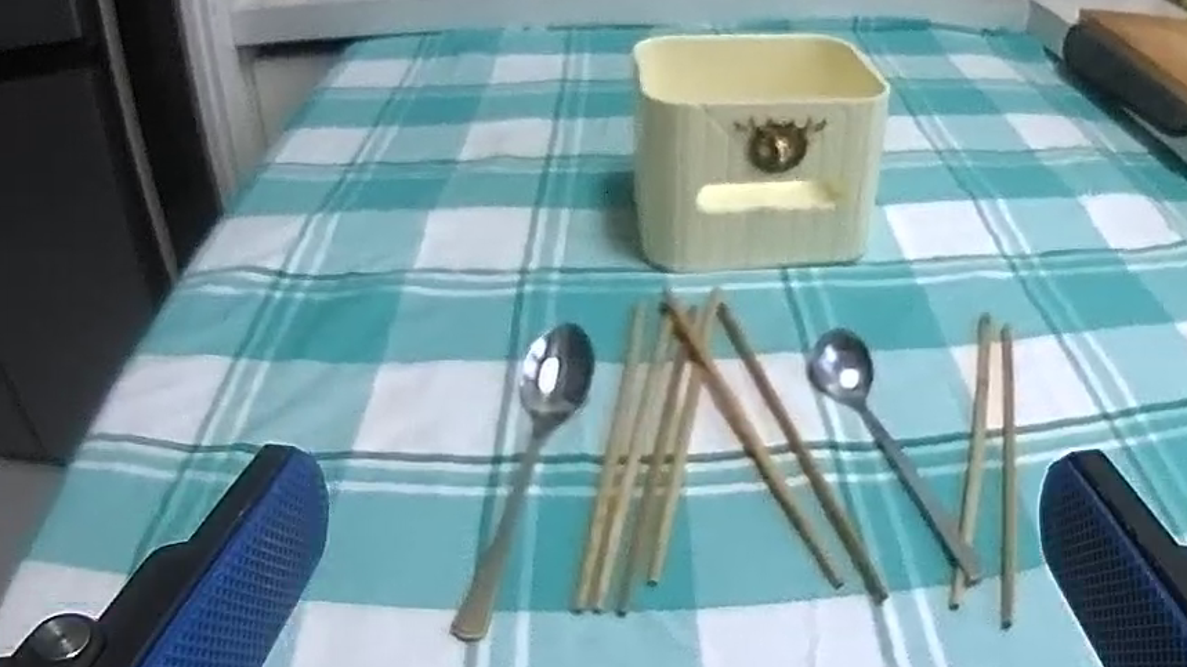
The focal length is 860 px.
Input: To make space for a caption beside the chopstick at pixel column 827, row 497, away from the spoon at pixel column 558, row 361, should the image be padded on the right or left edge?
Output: Right.
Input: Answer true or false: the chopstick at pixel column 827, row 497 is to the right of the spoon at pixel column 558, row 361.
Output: True.
